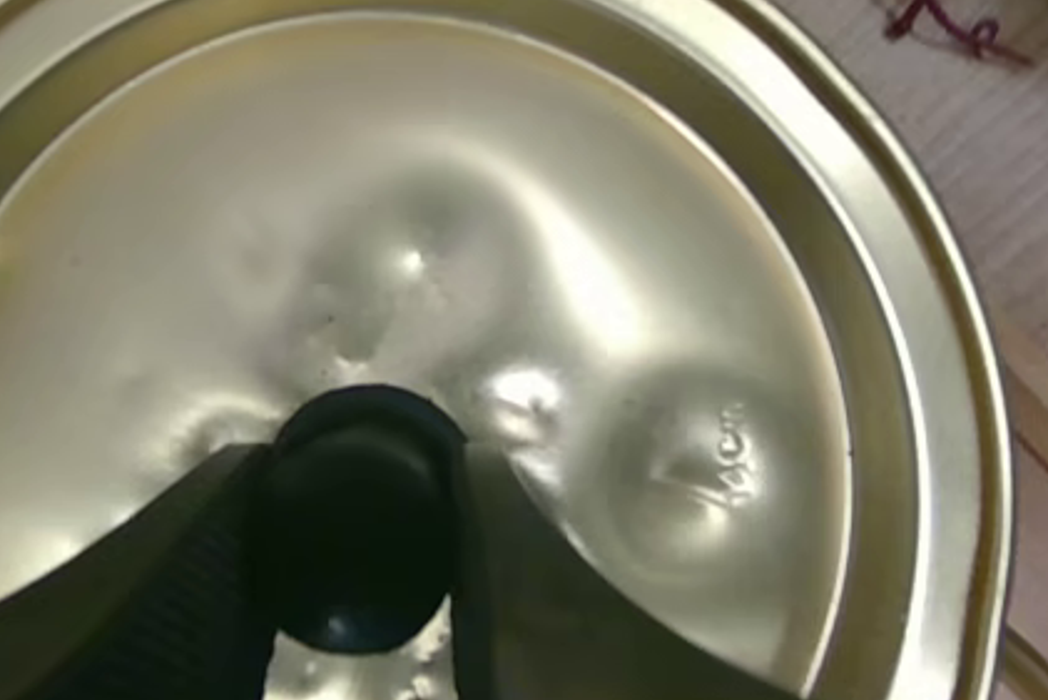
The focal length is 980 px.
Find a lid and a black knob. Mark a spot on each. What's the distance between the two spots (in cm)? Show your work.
Lid: at (474, 220), depth ≈ 14.6 cm
Black knob: at (357, 457), depth ≈ 11.6 cm
Difference in the image plane ≈ 3.2 cm
Depth difference = 14.6 - 11.6 = 3.0 cm
Total distance = √(difference in the image plane² + depth difference²) = √(3.2² + 3.0²) = 4.4 cm
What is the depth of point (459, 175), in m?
0.146
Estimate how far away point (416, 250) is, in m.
0.146
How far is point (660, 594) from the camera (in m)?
0.144
